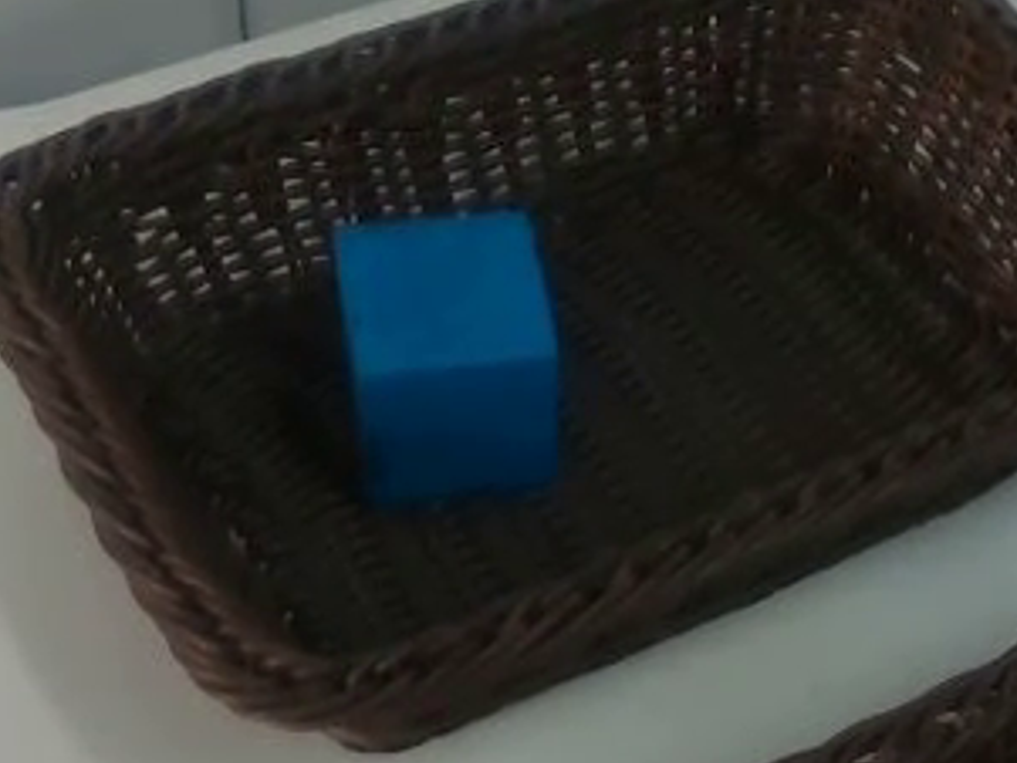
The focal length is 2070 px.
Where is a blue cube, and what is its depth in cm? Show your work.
Location: (444, 292)
Edges: (434, 218), (471, 492)
Apparent size = sqrt((471 - 434)^2 + (492 - 218)^2) = 276 px
Physical size: about 6.9 cm
Distance = focal length * physical size / apparent size = 2070 * 6.9 / 276 = 51.8 cm
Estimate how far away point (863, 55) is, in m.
0.608
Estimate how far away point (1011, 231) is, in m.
0.585
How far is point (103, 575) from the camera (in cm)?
53.8
